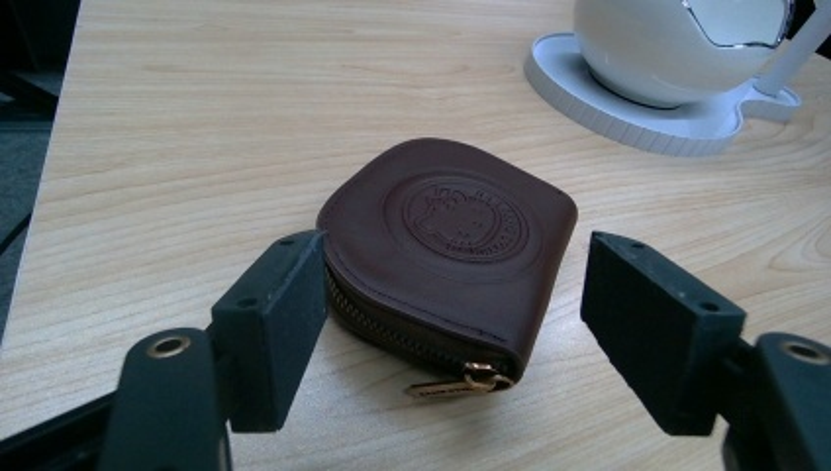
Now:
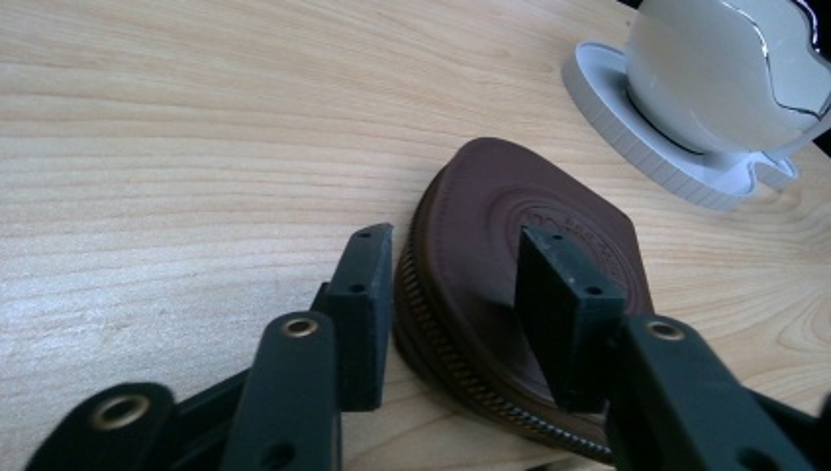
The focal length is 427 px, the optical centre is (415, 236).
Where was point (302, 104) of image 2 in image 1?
[279, 155]
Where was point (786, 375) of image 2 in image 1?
[778, 296]
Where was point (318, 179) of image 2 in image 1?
[295, 209]
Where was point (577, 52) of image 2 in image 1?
[534, 47]
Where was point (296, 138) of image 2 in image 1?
[276, 182]
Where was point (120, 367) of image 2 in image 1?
hidden
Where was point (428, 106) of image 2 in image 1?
[389, 131]
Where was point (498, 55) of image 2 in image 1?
[458, 71]
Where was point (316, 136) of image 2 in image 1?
[292, 177]
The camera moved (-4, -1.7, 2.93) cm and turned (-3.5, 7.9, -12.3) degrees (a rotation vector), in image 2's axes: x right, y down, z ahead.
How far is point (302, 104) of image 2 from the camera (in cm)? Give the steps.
In image 1: (279, 155)
Lens distortion: small
Without the rotation = (279, 155) rotated by (3.5, -7.9, 12.3) degrees = (234, 87)
Disparity in x = 234 - 302 = -68 px
Pixels from centre = 234 - 415 = -181 px
Depth = (focal length * move right - pixels from centre * move ahead) / disparity = (427 * (-4) - (-181) * 2.93) / (-68) = (-1708 - (-530.33)) / (-68) = -1177.67 / (-68) = 17.3 cm
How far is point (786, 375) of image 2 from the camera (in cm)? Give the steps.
In image 1: (778, 296)
Lens distortion: small
Without the rotation = (778, 296) rotated by (3.5, -7.9, 12.3) degrees = (668, 327)
Disparity in x = 668 - 786 = -118 px
Pixels from centre = 668 - 415 = 253 px
Depth = (focal length * move right - pixels from centre * move ahead) / disparity = (427 * (-4) - 253 * 2.93) / (-118) = (-1708 - 741.29) / (-118) = -2449.29 / (-118) = 20.8 cm
